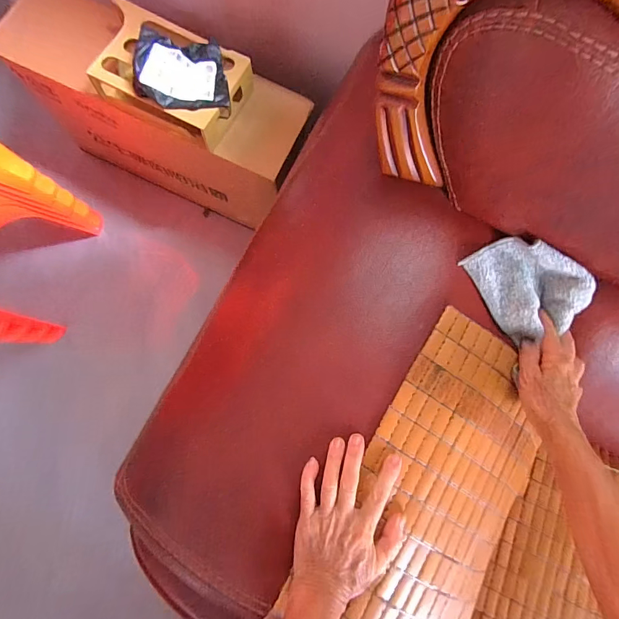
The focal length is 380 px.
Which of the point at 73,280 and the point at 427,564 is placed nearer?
the point at 427,564

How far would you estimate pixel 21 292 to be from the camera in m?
0.983

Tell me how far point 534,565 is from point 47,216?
115.3 cm

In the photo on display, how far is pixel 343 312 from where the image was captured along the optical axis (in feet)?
1.461

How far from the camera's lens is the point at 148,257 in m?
1.135

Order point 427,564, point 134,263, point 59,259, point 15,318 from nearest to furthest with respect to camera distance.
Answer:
point 427,564
point 15,318
point 59,259
point 134,263

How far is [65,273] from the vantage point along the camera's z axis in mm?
1047

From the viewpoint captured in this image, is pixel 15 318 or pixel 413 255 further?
pixel 15 318

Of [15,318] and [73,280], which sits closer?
[15,318]

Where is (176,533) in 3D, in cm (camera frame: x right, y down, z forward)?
(-14.4, 24.4, 40.8)

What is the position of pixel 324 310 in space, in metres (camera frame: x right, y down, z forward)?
(0.018, 0.001, 0.449)

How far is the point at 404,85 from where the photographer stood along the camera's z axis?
0.379 metres

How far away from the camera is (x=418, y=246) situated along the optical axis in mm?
456

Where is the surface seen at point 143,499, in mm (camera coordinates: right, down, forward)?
(-196, 225, 444)

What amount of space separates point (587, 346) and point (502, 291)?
136mm

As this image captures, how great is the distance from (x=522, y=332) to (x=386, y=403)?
182 millimetres

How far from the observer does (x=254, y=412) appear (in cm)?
41.9

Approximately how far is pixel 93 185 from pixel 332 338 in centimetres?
91.1

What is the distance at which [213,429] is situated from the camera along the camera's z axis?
1.412 ft

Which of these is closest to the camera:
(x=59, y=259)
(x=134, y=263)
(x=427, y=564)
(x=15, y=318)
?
(x=427, y=564)

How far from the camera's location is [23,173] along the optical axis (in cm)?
77.5

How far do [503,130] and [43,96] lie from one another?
0.924m

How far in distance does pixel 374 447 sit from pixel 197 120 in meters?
0.610
